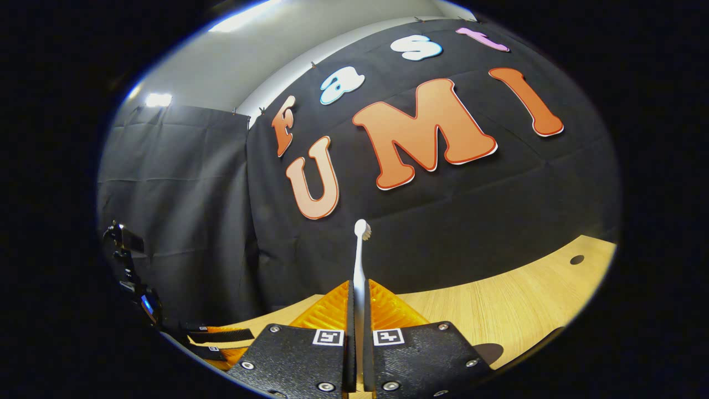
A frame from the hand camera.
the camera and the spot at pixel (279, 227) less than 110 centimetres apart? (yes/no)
Yes
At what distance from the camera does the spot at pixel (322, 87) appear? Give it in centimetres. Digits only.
66.1
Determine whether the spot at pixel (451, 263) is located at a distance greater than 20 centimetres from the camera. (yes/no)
Yes
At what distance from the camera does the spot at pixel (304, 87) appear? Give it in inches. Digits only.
29.1
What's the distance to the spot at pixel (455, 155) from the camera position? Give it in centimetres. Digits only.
39.0
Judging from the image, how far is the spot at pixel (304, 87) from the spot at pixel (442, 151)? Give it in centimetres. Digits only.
83.6
